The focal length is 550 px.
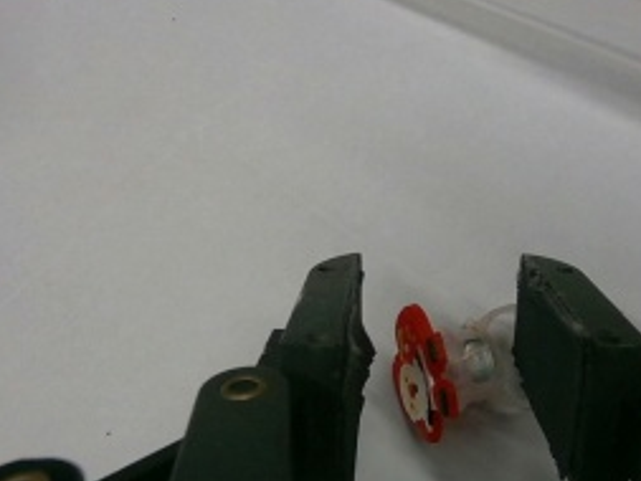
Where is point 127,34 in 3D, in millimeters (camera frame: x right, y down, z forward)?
(-65, -70, 201)

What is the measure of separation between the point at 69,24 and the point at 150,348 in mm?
137

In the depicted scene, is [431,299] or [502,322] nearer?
[502,322]

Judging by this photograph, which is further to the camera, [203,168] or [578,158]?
[203,168]

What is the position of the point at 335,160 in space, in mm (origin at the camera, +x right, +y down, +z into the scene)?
(5, -21, 149)

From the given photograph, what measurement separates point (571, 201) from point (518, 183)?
13mm

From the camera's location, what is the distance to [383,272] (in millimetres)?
128

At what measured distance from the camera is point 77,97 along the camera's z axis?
19.1 cm

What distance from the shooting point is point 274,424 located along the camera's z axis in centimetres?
6.3

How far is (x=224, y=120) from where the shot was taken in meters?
0.168

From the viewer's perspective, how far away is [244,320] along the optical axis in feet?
0.436

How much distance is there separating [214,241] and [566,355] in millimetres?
100

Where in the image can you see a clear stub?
(487, 363)

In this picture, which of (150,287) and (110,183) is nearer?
(150,287)

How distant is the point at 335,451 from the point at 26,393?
10.1 cm

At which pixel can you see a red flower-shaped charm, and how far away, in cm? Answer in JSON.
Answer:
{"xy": [421, 370], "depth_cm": 8.1}

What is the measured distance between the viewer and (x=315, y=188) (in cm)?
14.6

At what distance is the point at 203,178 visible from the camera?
15.9cm

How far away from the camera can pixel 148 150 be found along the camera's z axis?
0.558ft
